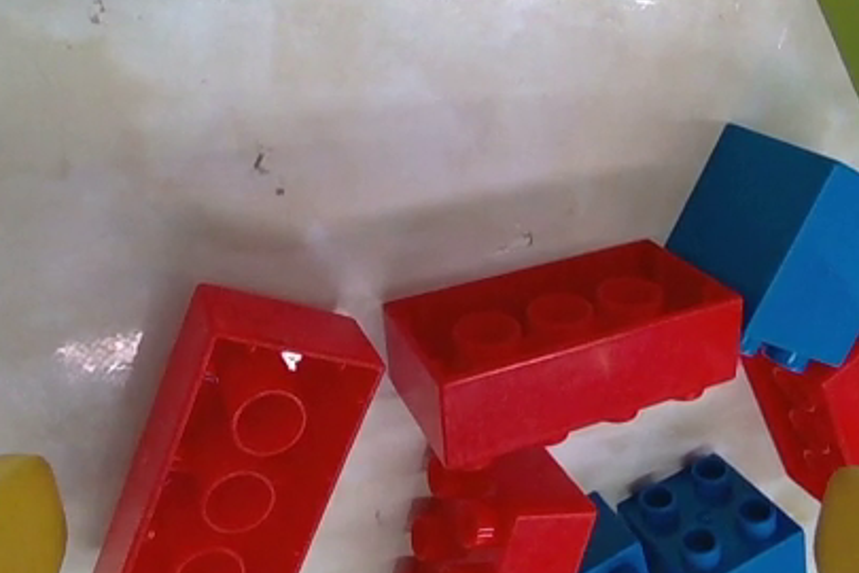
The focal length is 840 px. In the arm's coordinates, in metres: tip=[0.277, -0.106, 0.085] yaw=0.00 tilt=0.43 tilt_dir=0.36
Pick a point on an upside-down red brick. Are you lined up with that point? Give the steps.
Upside-down red brick: pixel (238, 472)
Spot straight below the gripper: (294, 284)
Offset right in the image ≈ -0.014 m
Offset up in the image ≈ -0.027 m
Image right, in the arm's axes = (cos(yaw), sin(yaw)) = (cos(0.00), sin(0.00)) = (1.000, 0.000)
Image up, in the arm's axes = (-sin(yaw), cos(yaw)) = (0.000, 1.000)
Move = offset right * image right + offset up * image up = -0.014 * (1.000, 0.000) + (-0.027) * (0.000, 1.000) = (-0.014, -0.027) m
Goal = tip + move = (0.277, -0.106) + (-0.014, -0.027) = (0.263, -0.133) m
Distance to move = sqrt((-0.014)^2 + (-0.027)^2) = 0.030 m
Lined up (within 0.02 m)? 0.030 >= 0.02, so no
